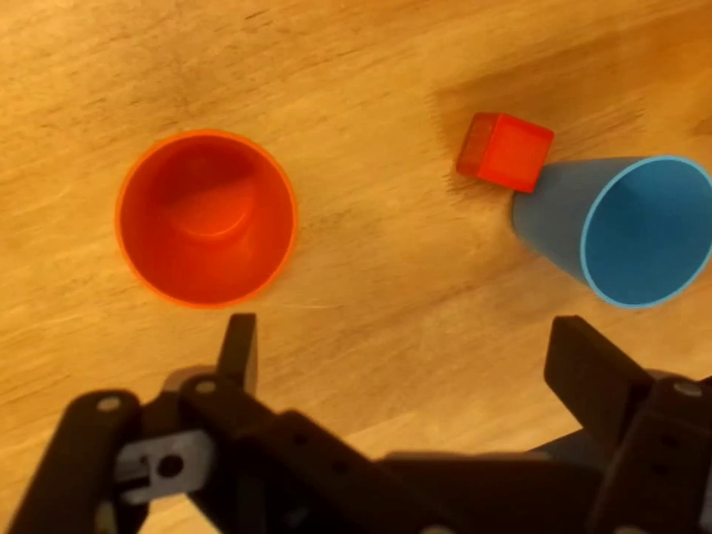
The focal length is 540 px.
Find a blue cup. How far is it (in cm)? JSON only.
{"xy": [617, 217], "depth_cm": 33.2}
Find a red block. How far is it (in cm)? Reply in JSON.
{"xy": [505, 149], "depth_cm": 30.7}
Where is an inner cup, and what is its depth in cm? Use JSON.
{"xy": [653, 219], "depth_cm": 30.8}
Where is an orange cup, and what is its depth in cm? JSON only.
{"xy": [205, 213], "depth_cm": 31.8}
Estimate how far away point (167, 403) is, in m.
0.116
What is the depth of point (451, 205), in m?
0.343
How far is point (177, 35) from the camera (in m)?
0.291
